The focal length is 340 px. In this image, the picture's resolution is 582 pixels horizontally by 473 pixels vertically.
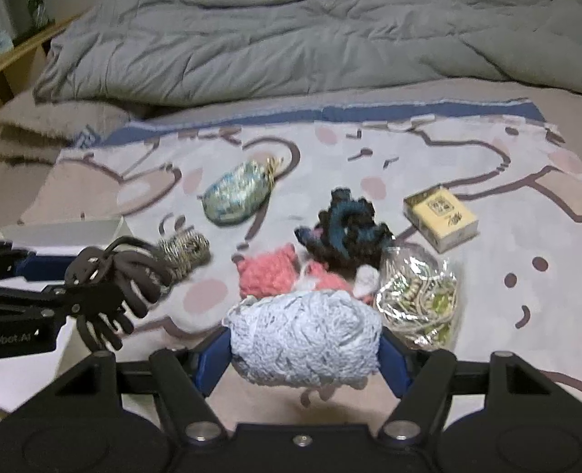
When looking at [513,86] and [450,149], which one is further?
[513,86]

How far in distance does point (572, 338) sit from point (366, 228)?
227 mm

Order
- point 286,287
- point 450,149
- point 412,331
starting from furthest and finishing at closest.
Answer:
point 450,149 > point 286,287 > point 412,331

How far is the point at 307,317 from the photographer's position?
0.410 feet

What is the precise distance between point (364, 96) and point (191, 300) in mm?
480

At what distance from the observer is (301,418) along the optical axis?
0.772 feet

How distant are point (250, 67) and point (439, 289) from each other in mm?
580

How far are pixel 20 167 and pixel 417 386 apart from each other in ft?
3.298

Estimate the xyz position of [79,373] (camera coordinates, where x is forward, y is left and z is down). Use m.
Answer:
(0.070, 0.055, 0.035)

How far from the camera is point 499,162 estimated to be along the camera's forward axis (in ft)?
1.268

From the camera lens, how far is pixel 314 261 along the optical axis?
0.319 m

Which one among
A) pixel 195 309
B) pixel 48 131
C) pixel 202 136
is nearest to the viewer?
pixel 195 309

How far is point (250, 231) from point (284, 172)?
0.357 ft

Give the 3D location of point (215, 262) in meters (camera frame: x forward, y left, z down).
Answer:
(0.360, 0.081, 0.028)

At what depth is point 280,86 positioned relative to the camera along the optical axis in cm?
64.4

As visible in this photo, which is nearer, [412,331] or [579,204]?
[412,331]

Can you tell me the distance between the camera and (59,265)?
0.195 metres

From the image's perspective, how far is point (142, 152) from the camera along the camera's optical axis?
0.552 m

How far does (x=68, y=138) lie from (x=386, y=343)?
0.788m

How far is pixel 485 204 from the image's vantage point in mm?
345

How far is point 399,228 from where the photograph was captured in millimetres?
354

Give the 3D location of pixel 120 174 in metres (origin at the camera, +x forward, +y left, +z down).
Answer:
(0.537, 0.299, -0.110)
